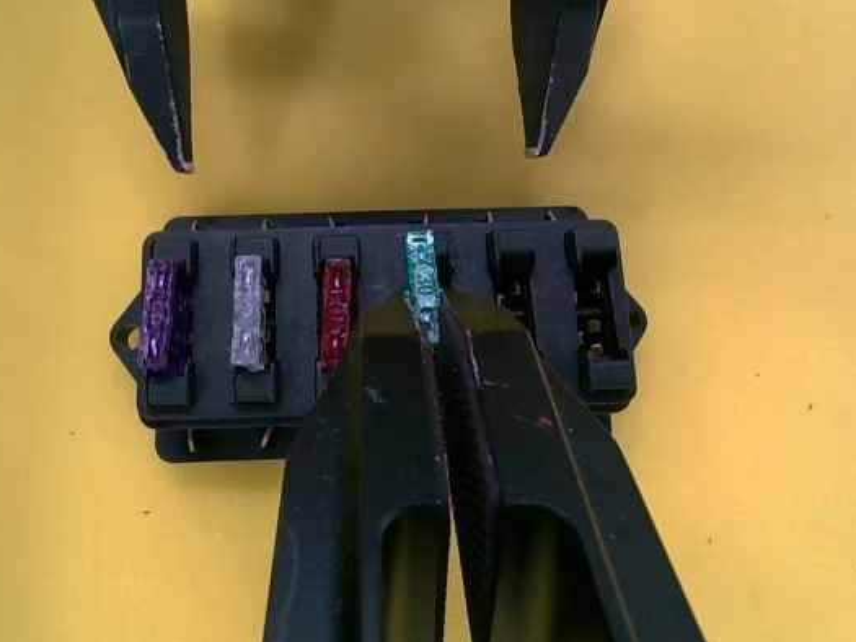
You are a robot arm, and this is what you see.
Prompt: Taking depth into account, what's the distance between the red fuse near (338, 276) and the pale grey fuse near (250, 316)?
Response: The distance is about 17 millimetres.

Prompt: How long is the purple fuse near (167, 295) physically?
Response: Maybe 19 millimetres.

